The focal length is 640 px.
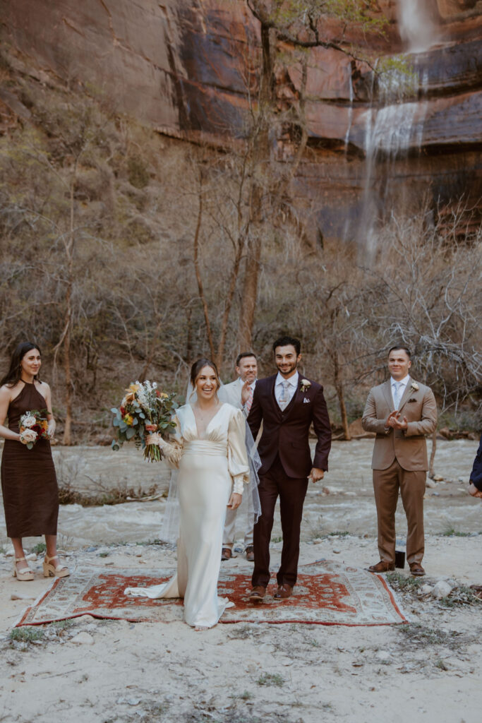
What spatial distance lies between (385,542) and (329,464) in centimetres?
916

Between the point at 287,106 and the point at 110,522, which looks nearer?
the point at 110,522

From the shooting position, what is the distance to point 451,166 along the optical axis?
3116 centimetres

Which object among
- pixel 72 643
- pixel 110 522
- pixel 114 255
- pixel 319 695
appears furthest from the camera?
pixel 114 255

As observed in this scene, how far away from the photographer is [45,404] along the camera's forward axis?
6129 millimetres

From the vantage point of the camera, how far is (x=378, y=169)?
106 ft

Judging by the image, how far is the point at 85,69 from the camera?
3050cm

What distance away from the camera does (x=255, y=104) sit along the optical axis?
19484mm

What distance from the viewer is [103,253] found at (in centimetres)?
2241

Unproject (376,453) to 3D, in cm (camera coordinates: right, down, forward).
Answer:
(132, 90, 623)

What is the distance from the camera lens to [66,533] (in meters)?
9.19

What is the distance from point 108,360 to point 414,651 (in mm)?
19029

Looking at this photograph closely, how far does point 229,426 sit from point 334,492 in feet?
25.2

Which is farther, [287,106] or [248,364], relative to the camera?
[287,106]

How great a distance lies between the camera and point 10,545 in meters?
8.00

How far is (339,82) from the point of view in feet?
111

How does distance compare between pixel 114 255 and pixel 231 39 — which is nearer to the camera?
pixel 114 255

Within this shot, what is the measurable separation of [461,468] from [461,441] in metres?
3.57

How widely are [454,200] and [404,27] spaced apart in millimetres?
11312

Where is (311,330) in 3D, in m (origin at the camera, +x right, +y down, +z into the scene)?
(2.32, -1.01, 21.03)

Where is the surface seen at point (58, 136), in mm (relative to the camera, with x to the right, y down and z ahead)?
(-7832, -9631, 27438)

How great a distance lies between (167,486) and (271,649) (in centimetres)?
802

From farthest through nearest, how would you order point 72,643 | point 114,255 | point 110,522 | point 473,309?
point 114,255
point 473,309
point 110,522
point 72,643
